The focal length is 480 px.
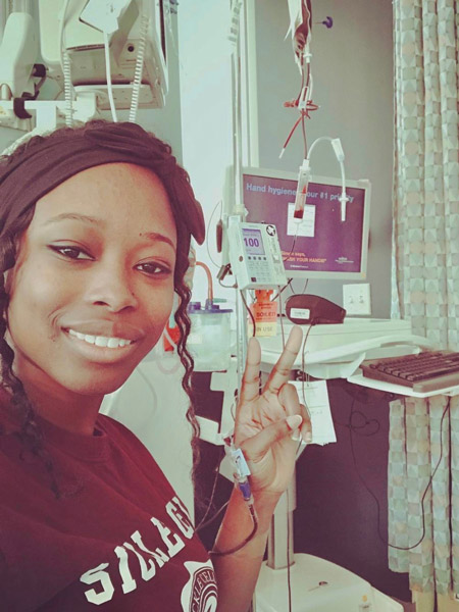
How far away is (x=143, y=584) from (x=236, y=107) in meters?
0.71

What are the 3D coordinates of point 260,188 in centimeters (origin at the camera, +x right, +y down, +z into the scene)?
(8, -32, 132)

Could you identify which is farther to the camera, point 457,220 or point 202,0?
point 457,220

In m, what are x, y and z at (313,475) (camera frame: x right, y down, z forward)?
(0.31, 0.62, 1.77)

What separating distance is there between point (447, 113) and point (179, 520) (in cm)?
153

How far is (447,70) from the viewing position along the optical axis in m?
1.58

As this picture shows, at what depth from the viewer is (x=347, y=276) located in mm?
1524

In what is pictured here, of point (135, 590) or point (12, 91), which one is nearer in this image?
point (135, 590)

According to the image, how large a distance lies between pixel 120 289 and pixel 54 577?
0.91 ft

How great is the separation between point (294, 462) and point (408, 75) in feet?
4.64

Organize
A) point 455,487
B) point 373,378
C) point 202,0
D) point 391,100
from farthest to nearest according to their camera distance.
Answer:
point 391,100, point 455,487, point 373,378, point 202,0

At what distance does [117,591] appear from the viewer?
487 millimetres

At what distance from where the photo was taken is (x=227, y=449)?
755mm

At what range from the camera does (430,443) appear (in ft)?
5.28

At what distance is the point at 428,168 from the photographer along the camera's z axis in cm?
162

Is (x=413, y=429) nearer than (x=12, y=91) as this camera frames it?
No

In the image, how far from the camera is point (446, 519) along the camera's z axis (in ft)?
5.18

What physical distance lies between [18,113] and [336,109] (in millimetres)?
1502

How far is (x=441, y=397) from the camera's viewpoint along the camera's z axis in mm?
1588

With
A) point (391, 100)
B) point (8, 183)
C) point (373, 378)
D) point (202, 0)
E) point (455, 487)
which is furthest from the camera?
point (391, 100)

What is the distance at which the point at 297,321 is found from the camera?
1269 millimetres

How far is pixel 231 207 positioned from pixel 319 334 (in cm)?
45

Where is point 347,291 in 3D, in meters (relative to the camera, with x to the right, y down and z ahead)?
(0.47, -0.06, 1.92)
